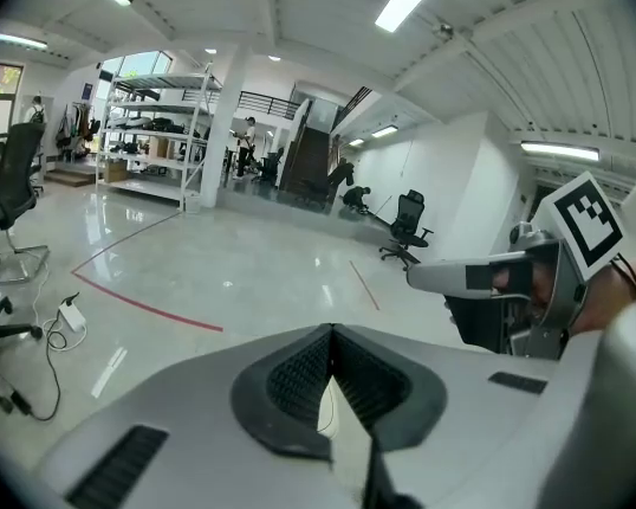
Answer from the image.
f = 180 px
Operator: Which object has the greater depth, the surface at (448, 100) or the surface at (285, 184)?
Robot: The surface at (285, 184).
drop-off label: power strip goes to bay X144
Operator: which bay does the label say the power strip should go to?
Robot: it should go to bay X144.
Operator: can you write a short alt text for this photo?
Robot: a fisheye view from a gripper looking across a bright, open workspace with a shiny floor.
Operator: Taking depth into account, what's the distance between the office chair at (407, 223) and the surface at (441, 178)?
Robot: About 110 cm.
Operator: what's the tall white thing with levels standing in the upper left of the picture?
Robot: it's a metal shelving rack with stuff on its shelves.
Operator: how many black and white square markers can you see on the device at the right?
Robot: just one
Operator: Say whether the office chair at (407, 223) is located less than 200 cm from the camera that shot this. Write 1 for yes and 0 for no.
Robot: 0
